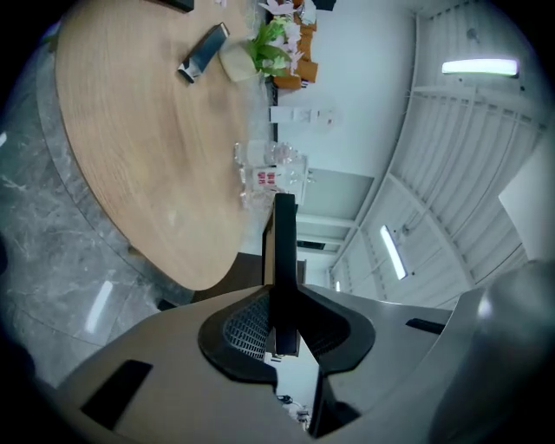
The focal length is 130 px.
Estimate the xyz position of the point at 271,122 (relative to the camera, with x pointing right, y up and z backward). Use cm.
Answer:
(-16.9, 181.3, -210.1)

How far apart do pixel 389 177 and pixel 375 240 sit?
65.33 inches

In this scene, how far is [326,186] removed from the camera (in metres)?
3.224

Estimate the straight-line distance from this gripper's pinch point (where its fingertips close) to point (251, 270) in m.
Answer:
0.620

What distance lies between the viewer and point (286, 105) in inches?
80.15

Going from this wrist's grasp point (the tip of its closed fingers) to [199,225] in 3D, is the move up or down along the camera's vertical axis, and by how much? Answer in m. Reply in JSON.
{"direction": "up", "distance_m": 0.041}

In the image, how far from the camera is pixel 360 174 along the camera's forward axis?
2.774 metres

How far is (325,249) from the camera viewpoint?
16.289ft

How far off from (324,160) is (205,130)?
116.30 inches

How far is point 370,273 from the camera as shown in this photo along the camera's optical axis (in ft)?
8.847

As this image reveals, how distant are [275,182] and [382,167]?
133.61 inches

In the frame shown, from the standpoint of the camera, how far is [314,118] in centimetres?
195.5

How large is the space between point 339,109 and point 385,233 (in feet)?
8.526

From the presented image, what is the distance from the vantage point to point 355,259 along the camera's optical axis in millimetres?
3863

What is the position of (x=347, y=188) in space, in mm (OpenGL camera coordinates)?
(1732, 835, -3175)

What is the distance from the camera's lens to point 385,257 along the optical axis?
2479mm

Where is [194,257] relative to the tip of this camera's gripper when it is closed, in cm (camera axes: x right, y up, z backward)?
(-20.2, -2.9, -14.9)

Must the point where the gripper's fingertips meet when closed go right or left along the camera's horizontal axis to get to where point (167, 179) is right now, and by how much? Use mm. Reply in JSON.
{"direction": "left", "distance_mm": 193}

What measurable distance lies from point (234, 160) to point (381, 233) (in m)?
3.046

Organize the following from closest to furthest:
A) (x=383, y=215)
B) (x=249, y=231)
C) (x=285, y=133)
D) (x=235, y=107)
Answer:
(x=235, y=107)
(x=249, y=231)
(x=285, y=133)
(x=383, y=215)

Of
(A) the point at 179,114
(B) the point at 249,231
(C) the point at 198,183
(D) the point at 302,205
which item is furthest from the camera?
(D) the point at 302,205

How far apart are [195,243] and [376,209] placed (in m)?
4.015

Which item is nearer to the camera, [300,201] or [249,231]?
[249,231]

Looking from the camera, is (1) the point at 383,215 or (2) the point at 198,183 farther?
(1) the point at 383,215

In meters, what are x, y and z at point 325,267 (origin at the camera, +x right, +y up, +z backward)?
(1.923, -2.033, -5.326)

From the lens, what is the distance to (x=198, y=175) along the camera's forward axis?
0.799ft
